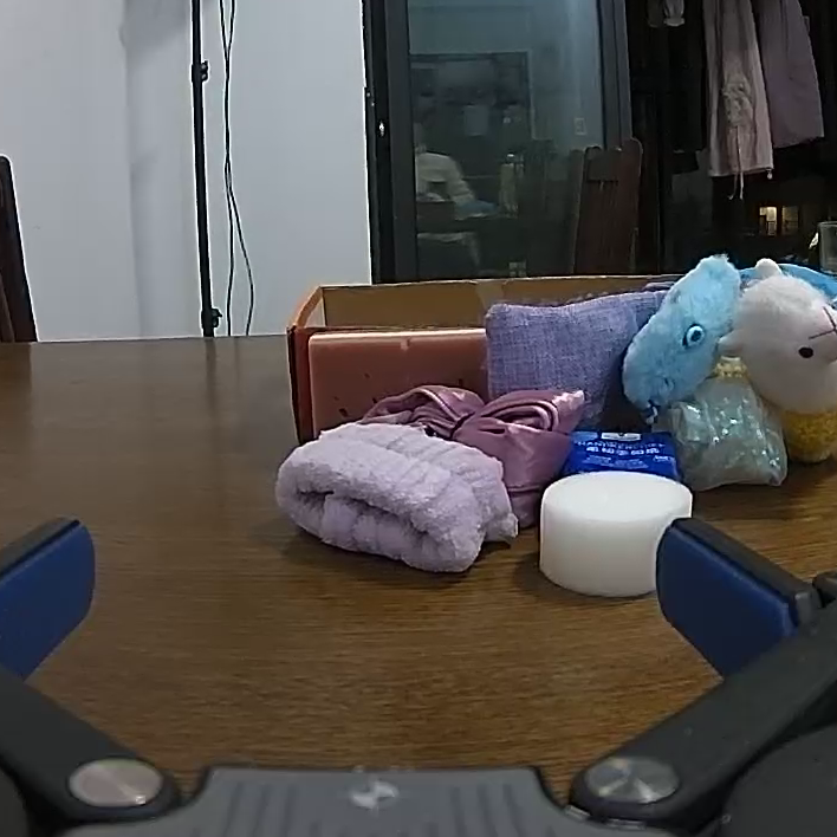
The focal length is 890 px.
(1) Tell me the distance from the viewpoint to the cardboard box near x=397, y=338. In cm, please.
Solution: Its depth is about 46 cm.
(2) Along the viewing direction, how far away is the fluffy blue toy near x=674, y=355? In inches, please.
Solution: About 16 in from the camera.
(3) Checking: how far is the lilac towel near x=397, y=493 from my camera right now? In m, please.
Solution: About 0.34 m.
